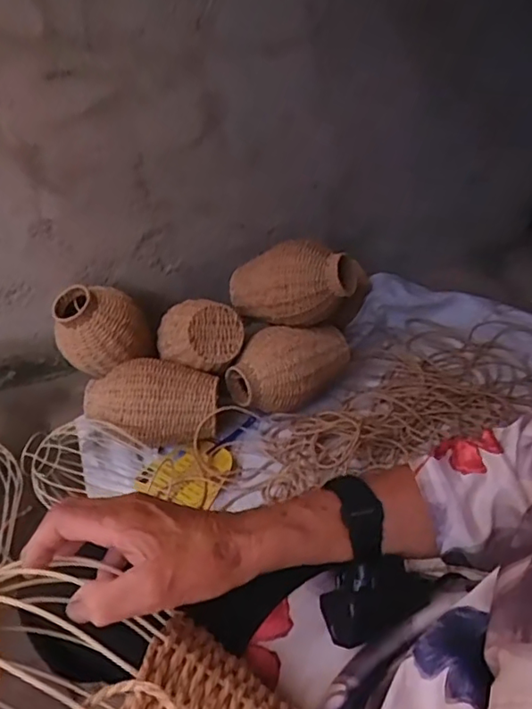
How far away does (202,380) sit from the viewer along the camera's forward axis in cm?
114.5

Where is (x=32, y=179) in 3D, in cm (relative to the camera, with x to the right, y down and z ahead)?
(-44.5, -33.5, 107.3)

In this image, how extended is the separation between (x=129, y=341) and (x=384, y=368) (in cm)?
59.6

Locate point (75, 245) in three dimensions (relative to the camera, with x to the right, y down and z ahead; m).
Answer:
(-0.403, -0.231, 1.189)

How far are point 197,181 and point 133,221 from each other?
0.185 meters

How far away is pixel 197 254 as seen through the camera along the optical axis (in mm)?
1413

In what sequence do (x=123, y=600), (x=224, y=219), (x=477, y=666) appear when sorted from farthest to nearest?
1. (x=224, y=219)
2. (x=123, y=600)
3. (x=477, y=666)

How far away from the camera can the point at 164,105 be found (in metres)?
1.139

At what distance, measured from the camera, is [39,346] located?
131.1 cm

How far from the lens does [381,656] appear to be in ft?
1.138

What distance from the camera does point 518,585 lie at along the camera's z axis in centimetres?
26.8

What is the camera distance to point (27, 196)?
1094 mm

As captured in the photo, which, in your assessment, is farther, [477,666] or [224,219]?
[224,219]

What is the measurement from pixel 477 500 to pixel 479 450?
0.113 ft

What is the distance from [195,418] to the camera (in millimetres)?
1115

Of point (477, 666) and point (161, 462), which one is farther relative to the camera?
point (161, 462)

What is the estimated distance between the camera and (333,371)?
4.044 feet

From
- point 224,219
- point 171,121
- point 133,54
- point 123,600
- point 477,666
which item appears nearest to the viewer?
point 477,666

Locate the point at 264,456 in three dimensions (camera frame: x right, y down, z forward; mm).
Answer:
(-3, 212, 1169)

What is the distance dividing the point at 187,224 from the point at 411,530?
1118mm

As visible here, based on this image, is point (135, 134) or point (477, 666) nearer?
point (477, 666)

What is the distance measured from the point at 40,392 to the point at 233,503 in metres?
0.573

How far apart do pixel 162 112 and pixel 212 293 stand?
48.1 centimetres
